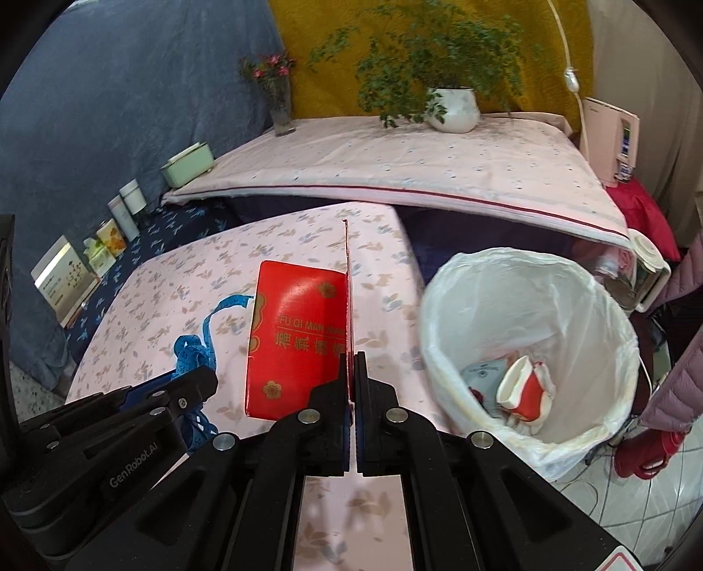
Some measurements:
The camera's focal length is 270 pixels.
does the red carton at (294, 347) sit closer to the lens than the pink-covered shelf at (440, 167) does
yep

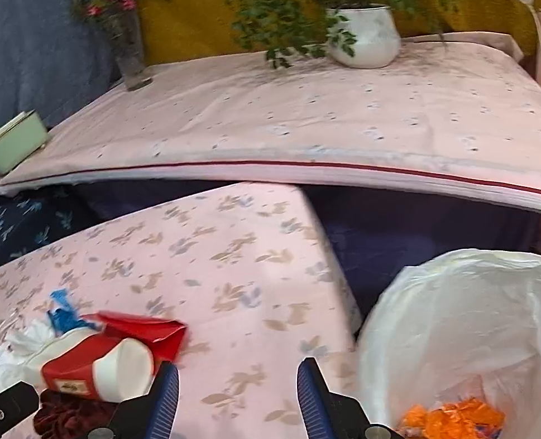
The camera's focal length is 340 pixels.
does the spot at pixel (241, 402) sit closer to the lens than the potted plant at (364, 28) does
yep

